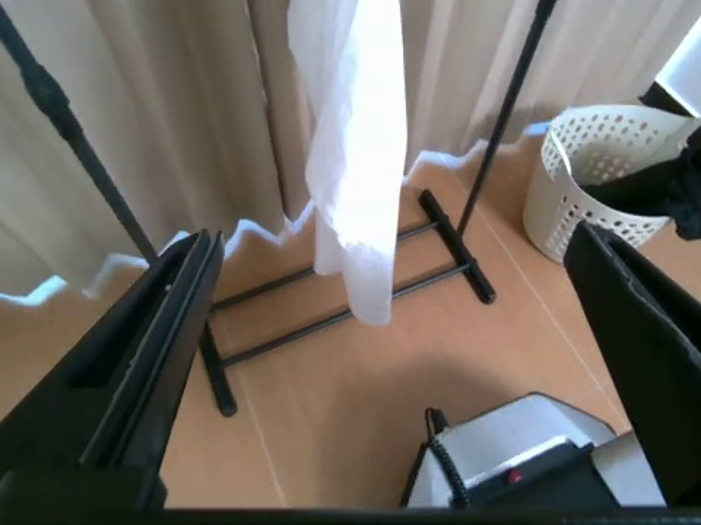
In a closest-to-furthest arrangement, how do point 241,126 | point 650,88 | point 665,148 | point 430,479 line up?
point 430,479 → point 241,126 → point 665,148 → point 650,88

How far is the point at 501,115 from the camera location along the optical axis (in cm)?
96.4

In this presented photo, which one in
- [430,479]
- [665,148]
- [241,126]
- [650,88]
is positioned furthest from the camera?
[650,88]

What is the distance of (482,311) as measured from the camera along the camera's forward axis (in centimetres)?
133.1

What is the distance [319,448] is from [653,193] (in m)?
1.035

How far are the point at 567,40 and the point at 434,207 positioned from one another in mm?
595

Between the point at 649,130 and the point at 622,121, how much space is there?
0.242 feet

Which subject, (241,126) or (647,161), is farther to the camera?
(647,161)

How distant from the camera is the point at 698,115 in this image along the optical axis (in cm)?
158.2

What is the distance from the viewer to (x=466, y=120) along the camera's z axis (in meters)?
1.433

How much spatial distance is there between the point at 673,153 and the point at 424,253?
73.1cm

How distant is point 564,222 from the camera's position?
123.2 centimetres

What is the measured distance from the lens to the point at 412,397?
1209mm

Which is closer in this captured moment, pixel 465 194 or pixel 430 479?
pixel 430 479

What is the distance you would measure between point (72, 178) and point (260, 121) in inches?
16.70

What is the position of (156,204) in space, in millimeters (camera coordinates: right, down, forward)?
(-491, -147, 1215)

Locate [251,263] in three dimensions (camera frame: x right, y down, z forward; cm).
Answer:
(-28.7, 0.2, 139.9)

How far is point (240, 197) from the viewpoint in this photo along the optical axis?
1314 mm

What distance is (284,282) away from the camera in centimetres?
135.0

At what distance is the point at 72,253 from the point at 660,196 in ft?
4.836

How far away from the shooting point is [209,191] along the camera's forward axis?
48.04 inches

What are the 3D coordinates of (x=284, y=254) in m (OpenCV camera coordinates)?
(-0.195, -0.024, 1.417)

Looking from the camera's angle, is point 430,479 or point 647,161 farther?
point 647,161
